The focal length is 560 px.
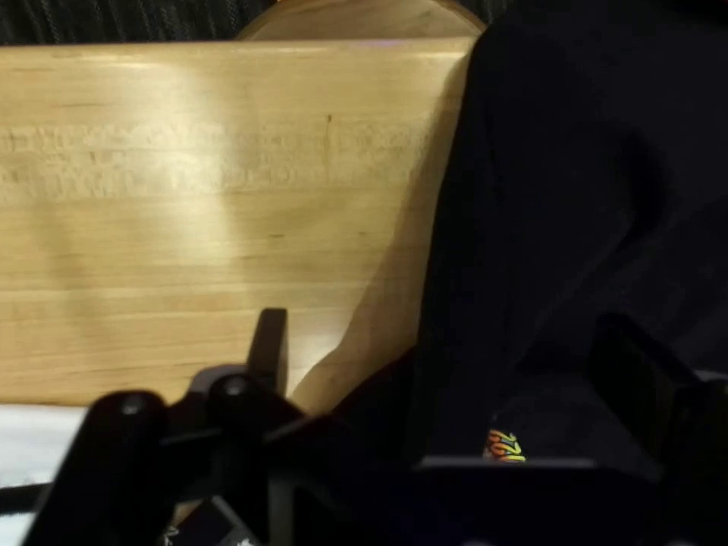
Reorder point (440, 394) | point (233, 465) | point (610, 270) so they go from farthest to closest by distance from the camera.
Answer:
point (610, 270)
point (440, 394)
point (233, 465)

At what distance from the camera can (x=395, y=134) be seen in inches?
8.26

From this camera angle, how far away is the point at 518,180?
21.0cm

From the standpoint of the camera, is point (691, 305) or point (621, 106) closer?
point (621, 106)

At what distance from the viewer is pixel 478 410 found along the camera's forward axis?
0.201 metres

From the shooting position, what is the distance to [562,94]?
0.683 feet

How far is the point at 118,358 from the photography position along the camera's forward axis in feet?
0.737

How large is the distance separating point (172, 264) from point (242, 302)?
0.102 ft

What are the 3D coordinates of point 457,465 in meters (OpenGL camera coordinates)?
(0.015, -0.032, -0.093)

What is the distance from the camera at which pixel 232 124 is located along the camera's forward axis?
20.0 centimetres

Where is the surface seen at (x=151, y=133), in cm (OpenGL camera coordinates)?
(-7.7, 5.0, -19.7)

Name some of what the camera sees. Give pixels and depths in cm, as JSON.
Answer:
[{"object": "black shirt", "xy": [582, 189], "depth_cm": 21.7}, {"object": "wooden table", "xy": [121, 227], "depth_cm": 20.7}]

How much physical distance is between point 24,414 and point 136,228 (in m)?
0.092

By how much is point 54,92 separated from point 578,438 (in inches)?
10.29

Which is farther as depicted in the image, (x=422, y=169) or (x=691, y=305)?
(x=691, y=305)

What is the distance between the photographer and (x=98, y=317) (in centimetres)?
21.8

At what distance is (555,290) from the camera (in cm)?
21.2

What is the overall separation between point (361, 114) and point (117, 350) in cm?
13.6
